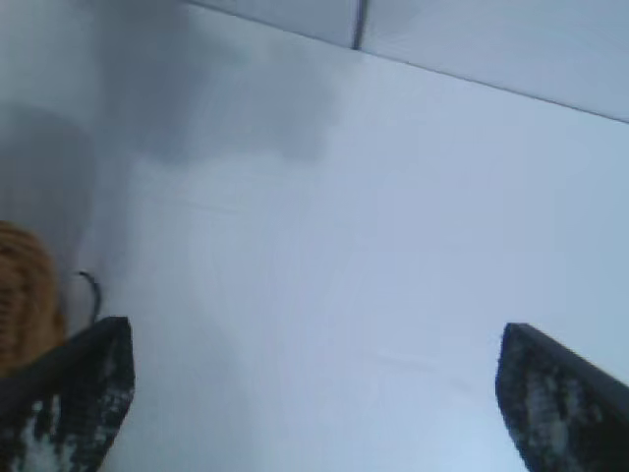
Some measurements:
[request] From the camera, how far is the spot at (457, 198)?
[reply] 297 mm
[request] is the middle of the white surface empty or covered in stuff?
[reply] empty
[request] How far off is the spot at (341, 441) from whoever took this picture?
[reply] 288 mm
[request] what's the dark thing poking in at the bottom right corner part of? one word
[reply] gripper
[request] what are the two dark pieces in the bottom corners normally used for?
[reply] grabbing and holding things
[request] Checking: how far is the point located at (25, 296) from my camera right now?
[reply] 221 mm
